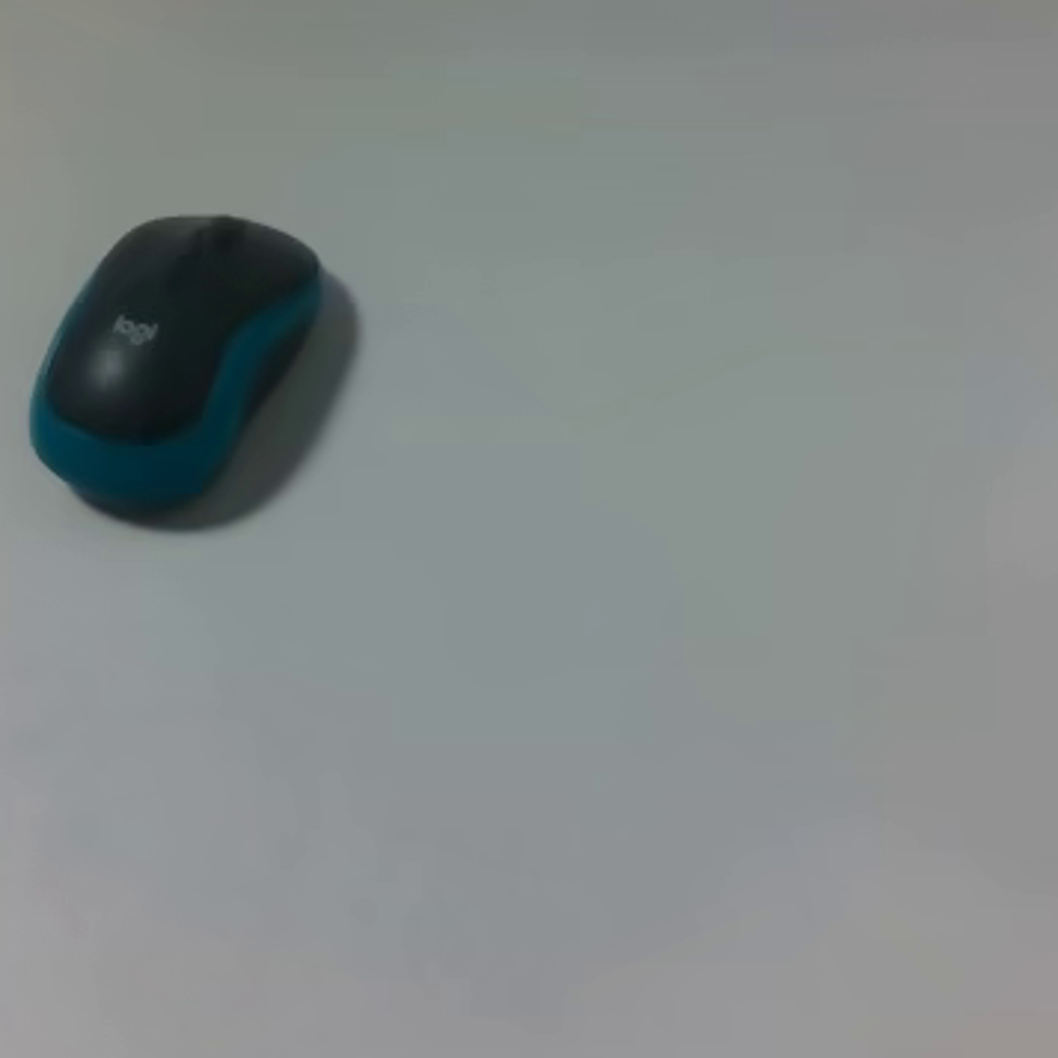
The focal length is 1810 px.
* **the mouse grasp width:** 55 mm.
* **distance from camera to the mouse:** 460 mm.
